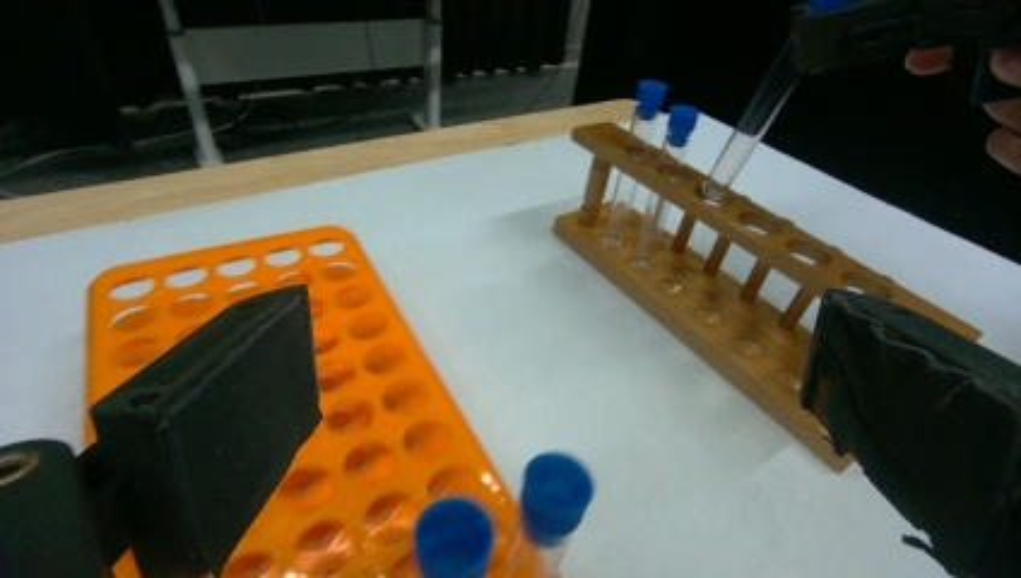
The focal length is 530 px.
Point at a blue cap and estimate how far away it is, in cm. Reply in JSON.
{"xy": [557, 490], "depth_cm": 11.8}
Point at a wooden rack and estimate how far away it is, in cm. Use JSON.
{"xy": [745, 335], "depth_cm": 31.4}
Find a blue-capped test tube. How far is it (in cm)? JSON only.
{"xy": [651, 87], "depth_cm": 30.8}
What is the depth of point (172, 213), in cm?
37.0
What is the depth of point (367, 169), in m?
0.489
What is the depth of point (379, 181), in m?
0.436
